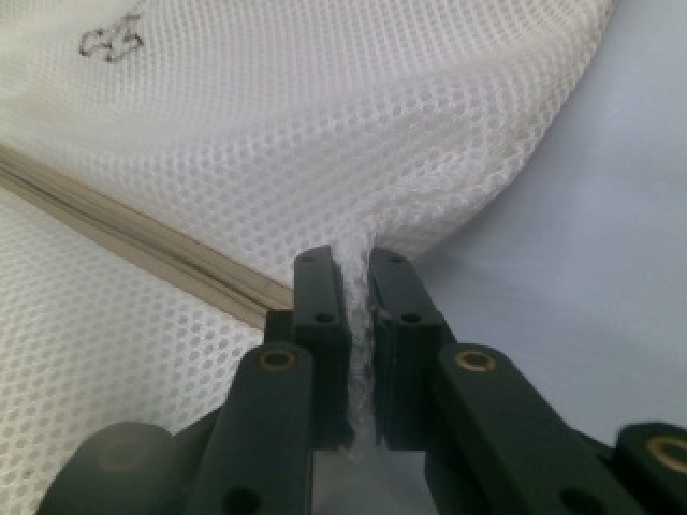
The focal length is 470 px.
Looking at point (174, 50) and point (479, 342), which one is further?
point (174, 50)

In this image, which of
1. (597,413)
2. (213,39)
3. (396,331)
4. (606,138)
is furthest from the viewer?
(213,39)

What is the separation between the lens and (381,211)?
0.119 m

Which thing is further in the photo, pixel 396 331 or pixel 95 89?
pixel 95 89

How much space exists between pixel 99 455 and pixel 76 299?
8.5cm

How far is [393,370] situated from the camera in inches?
3.11

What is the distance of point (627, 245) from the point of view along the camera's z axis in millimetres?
143

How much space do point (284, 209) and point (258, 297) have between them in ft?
0.089

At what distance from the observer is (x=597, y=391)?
127 mm

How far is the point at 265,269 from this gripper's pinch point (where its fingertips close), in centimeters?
2.4

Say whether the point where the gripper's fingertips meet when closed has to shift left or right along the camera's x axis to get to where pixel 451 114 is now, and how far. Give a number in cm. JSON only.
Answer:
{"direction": "right", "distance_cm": 2.9}

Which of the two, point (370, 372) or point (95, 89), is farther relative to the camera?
point (95, 89)

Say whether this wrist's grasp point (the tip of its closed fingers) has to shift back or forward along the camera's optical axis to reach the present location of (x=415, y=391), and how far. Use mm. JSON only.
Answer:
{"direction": "back", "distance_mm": 33}

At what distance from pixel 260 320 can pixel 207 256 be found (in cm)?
3.4

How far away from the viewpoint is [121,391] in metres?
0.098

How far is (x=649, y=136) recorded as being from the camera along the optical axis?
0.514 feet

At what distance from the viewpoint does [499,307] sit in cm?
14.2

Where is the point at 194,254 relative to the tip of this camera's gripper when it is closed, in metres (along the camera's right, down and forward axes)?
(-0.043, -0.007, 0.019)

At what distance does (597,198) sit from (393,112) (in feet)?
0.237

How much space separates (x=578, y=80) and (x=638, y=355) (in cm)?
9.8

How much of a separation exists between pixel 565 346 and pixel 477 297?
0.087 feet

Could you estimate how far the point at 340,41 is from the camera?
17.8cm

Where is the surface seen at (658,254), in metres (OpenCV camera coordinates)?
(0.089, -0.001, 0.140)

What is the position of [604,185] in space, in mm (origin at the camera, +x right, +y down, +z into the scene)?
(81, -23, 153)

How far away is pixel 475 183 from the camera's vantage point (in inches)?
4.88

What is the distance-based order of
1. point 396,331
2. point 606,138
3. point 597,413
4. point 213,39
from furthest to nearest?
point 213,39 → point 606,138 → point 597,413 → point 396,331

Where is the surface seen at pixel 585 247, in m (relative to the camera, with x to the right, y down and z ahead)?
(0.072, -0.003, 0.145)
